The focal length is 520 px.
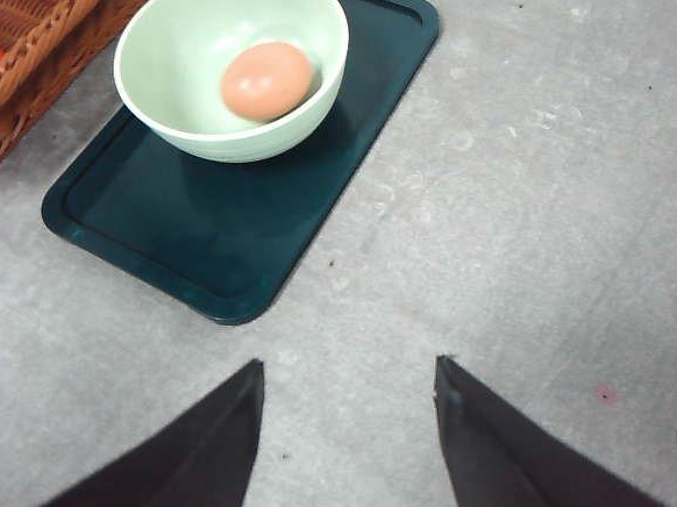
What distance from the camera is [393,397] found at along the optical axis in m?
0.272

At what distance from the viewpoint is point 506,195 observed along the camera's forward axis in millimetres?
314

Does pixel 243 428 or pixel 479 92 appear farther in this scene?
pixel 479 92

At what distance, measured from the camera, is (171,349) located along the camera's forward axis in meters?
0.291

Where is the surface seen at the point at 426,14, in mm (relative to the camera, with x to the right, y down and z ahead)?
(62, -168, 368)

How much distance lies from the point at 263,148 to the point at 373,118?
0.286 feet

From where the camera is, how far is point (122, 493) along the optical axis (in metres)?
0.073

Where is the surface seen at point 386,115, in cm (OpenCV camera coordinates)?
(3.1, -8.9, 33.9)

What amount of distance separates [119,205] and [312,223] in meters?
0.122

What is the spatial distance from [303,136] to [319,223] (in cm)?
5.2

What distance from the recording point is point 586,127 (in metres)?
0.329

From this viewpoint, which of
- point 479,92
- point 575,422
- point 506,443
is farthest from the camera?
point 479,92

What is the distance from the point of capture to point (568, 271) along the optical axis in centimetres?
29.2

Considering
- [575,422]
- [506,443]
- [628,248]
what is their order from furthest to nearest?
[628,248]
[575,422]
[506,443]

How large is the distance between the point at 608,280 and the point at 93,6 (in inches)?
13.81

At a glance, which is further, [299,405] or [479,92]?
[479,92]

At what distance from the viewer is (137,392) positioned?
11.13 inches

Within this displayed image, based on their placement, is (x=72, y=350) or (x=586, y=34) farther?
(x=586, y=34)

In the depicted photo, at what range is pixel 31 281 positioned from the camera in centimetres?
31.5

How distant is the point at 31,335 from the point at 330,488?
0.187m

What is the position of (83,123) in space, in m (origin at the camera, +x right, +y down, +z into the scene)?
(-0.174, -0.089, 0.363)

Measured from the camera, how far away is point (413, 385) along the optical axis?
0.274 metres

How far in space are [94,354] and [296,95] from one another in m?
0.186
